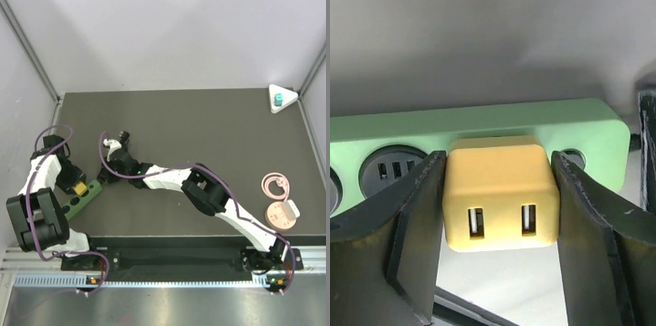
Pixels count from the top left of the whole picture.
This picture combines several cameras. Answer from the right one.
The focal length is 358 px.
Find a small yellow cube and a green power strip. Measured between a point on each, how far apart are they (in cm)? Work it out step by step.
Small yellow cube: at (500, 192), depth: about 12.5 cm
Green power strip: at (383, 134), depth: about 16.2 cm
Difference across the image: about 5.6 cm
Depth difference = 16.2 - 12.5 = 3.7 cm
Distance = sqrt(difference across the image^2 + depth difference^2) = sqrt(5.6^2 + 3.7^2) = 6.7 cm
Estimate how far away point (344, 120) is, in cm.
18.0
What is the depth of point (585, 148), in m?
0.172
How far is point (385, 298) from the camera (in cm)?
7.0
